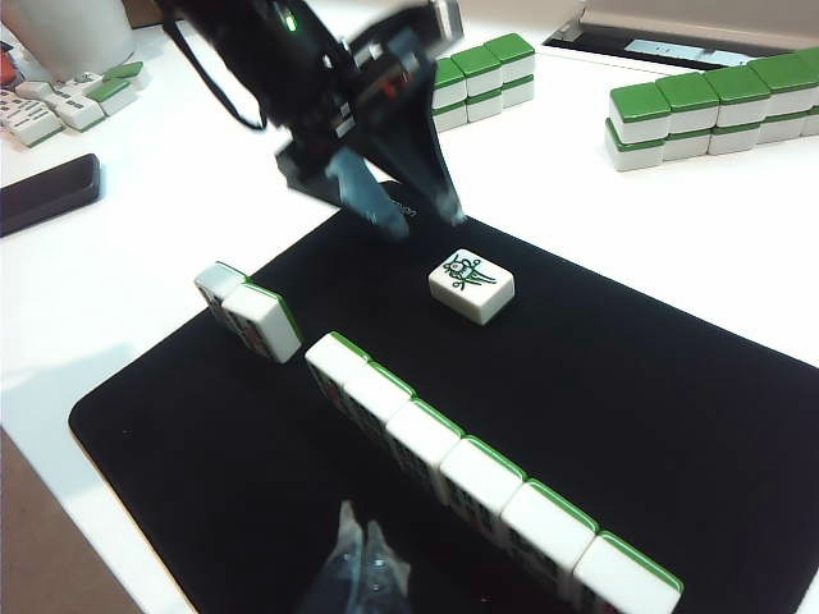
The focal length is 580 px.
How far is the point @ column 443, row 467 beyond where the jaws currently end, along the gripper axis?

11.4 cm.

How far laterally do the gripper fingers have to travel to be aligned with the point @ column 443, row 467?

Right: 1.8 cm.

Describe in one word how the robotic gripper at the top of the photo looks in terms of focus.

Blurry

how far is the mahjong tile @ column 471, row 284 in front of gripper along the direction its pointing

24.2 cm.

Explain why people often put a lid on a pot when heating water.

A lid traps heat, so the water boils faster.

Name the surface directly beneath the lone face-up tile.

A black mat

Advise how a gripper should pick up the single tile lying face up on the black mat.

Grip its opposite sides gently

